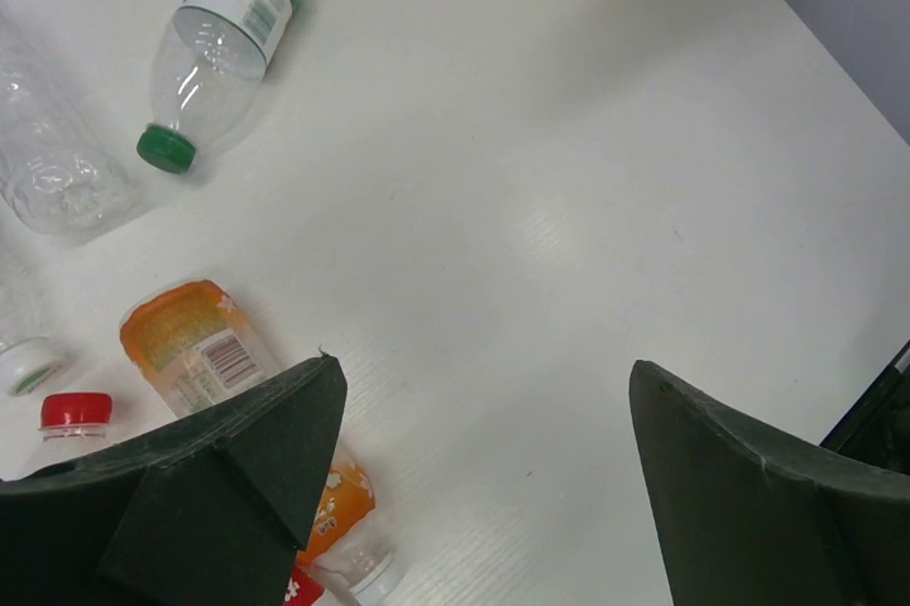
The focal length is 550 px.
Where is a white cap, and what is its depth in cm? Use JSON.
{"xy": [23, 366], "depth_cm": 30.7}
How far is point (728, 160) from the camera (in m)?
0.509
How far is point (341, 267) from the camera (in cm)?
40.1
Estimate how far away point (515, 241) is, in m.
0.438
